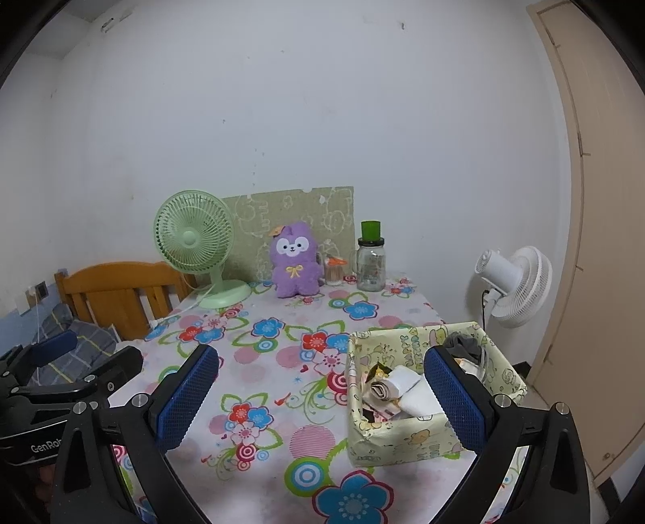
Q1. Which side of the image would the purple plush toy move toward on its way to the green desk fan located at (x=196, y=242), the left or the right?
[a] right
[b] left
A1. b

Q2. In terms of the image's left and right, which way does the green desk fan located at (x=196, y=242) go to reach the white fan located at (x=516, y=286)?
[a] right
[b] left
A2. a

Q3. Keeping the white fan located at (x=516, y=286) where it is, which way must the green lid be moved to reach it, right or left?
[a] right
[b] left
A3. a

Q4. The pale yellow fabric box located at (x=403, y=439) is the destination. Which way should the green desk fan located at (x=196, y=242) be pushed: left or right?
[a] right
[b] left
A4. a

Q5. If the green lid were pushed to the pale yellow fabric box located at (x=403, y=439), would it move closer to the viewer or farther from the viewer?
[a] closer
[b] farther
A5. a

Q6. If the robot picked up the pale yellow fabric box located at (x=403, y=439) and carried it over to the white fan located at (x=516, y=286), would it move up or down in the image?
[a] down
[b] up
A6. b

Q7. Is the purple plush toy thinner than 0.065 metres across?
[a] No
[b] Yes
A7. a

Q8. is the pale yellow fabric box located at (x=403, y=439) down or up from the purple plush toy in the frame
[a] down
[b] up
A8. a

